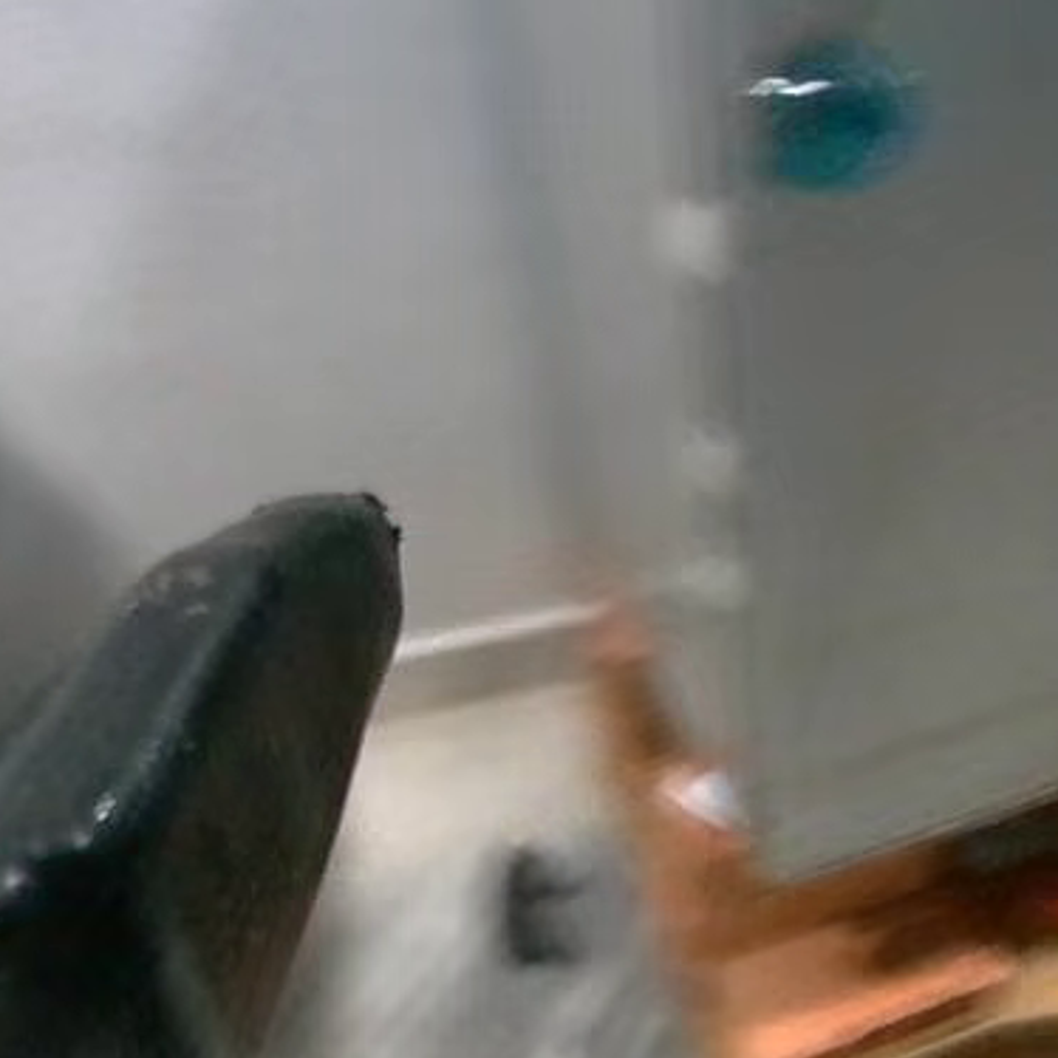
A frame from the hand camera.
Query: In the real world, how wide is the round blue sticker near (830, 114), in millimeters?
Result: 68 millimeters
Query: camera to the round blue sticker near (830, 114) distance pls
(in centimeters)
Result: 47.0 centimeters
